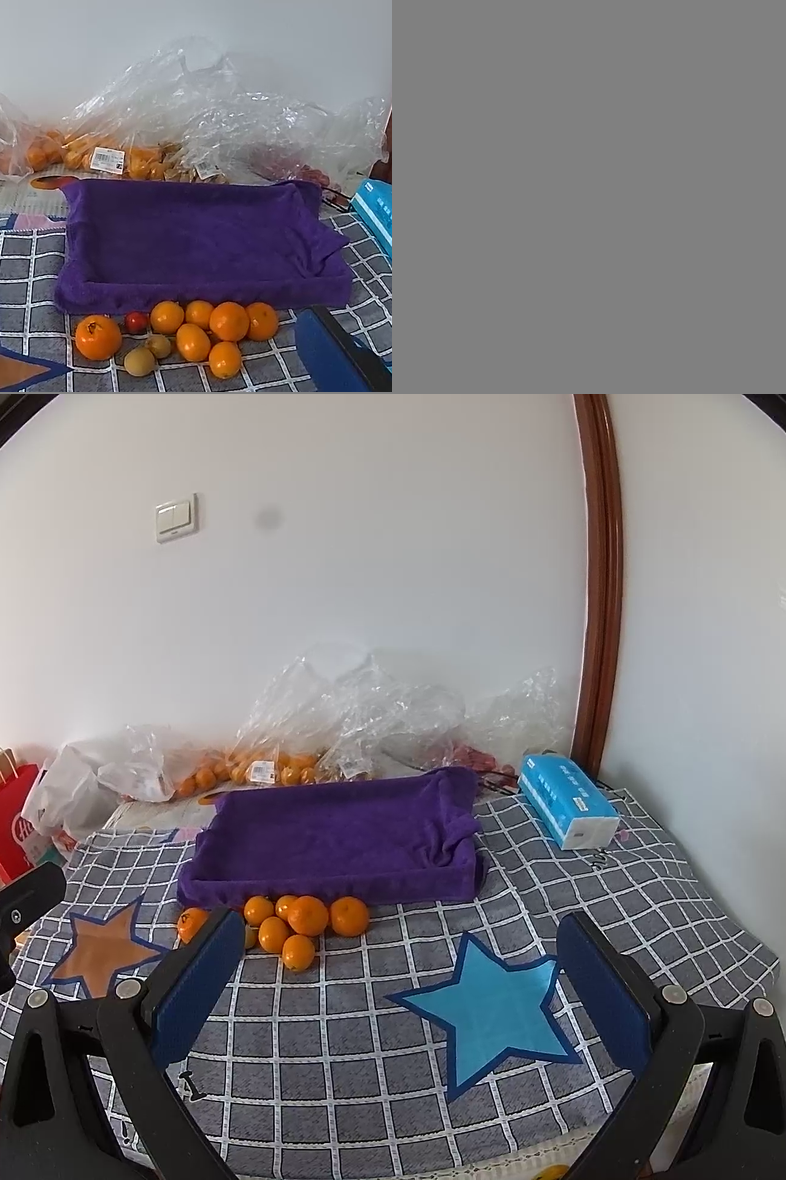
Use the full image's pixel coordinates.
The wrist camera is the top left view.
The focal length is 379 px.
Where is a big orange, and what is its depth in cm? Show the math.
Position in the image: (98, 336)
Edge pixels: (73, 337), (122, 337)
Span in the image = 122 - 73 = 49 px
Physical span ≈ 4.4 cm
Depth = focal length · physical span / span in the image = 379 · 4.4 / 49 = 34.0 cm
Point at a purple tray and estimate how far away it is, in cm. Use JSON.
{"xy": [196, 245], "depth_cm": 48.0}
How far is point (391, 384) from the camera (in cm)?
6.4
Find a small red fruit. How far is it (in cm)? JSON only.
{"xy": [137, 320], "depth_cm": 35.4}
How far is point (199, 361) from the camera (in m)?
0.339
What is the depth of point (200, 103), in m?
0.609
